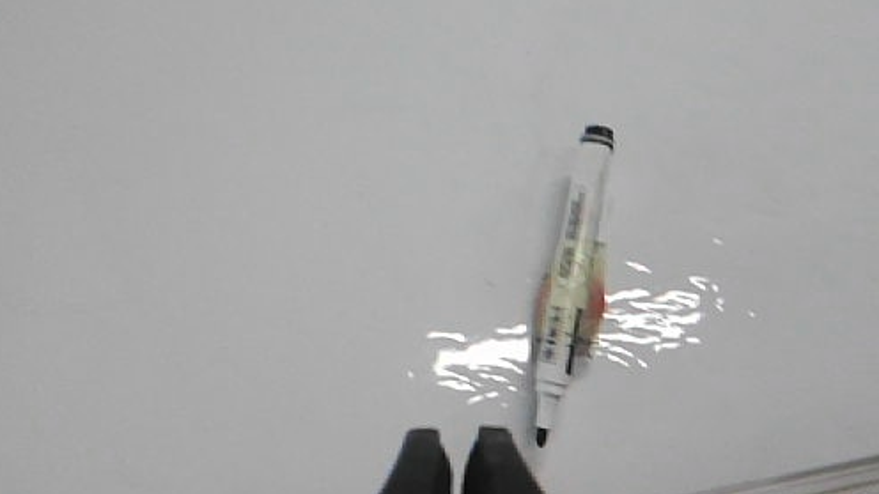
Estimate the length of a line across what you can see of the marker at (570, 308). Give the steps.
True size ~ 13.7 cm
Opposite edges: (543, 445), (606, 128)
Size in the image = sqrt((606 - 543)**2 + (445 - 128)**2) = 323 px
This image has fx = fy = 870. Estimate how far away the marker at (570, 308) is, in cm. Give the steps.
Depth = focal length * true size / size in the image = 870 * 13.7 / 323 = 36.9 cm
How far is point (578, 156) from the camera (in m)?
0.38
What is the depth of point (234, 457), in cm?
36.1
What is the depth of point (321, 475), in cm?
36.3
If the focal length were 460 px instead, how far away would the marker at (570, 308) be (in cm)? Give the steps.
Depth = focal length * true size / size in the image = 460 * 13.7 / 323 = 19.5 cm
